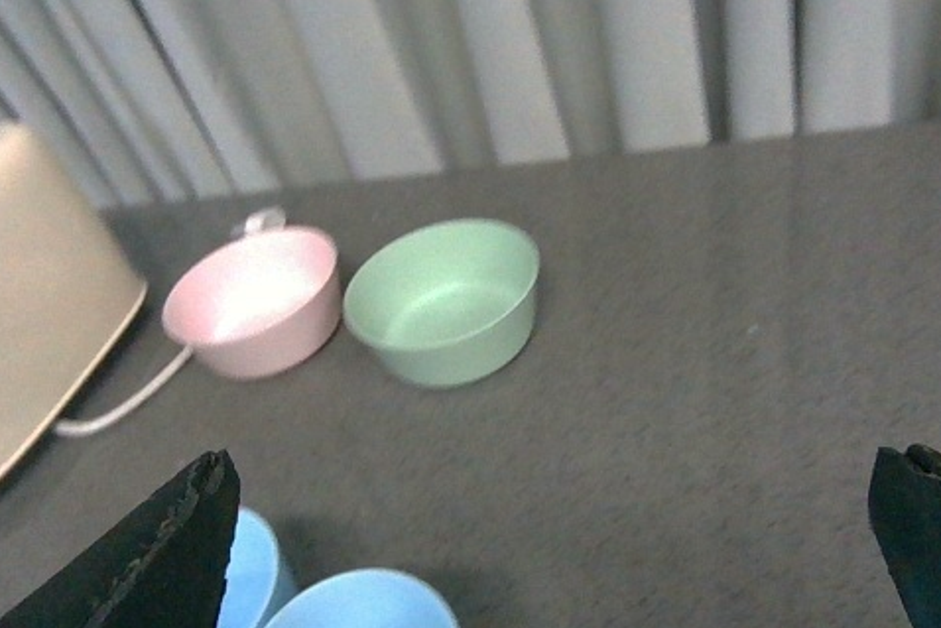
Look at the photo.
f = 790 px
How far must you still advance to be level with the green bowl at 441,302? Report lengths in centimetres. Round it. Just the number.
36
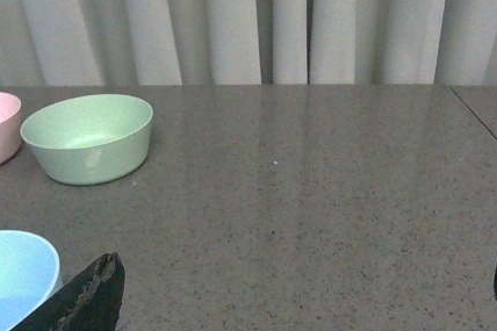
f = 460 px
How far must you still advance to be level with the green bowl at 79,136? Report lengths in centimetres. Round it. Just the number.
35
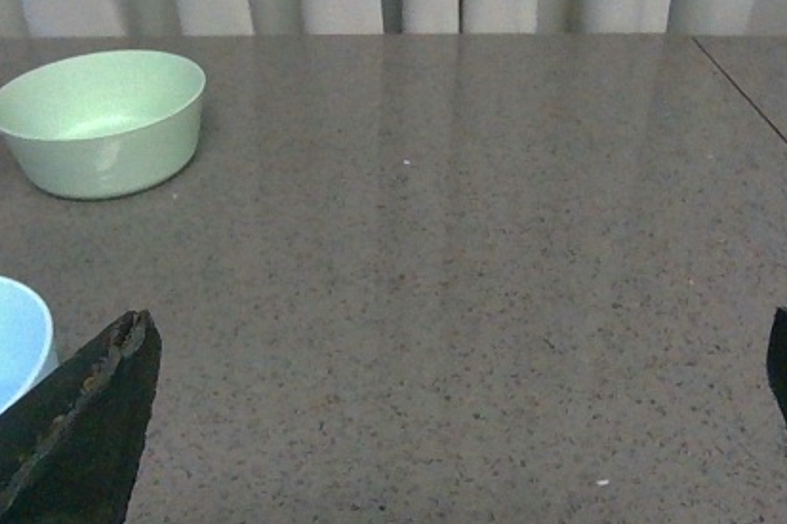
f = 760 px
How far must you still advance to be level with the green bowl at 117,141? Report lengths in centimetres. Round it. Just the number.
26
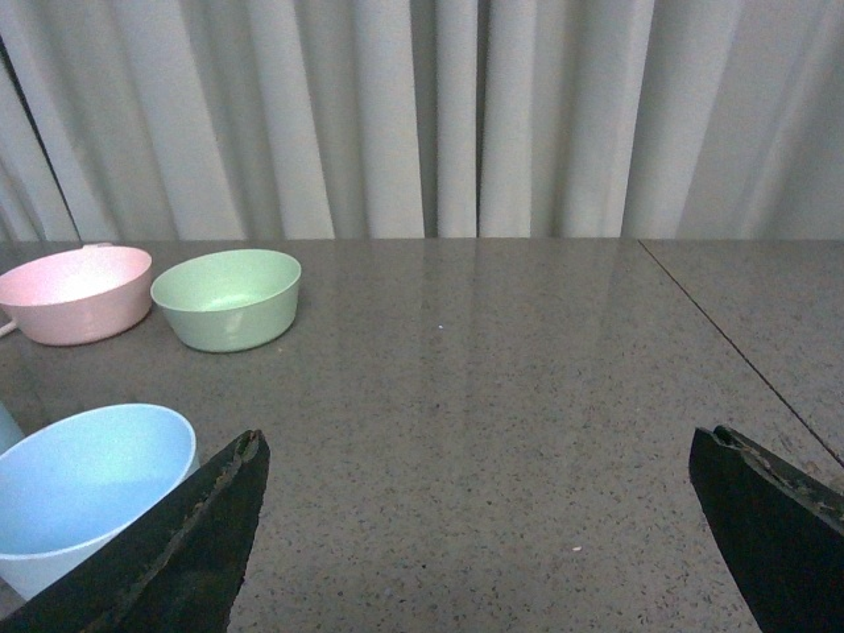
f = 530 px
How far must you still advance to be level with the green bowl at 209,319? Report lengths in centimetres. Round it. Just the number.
25
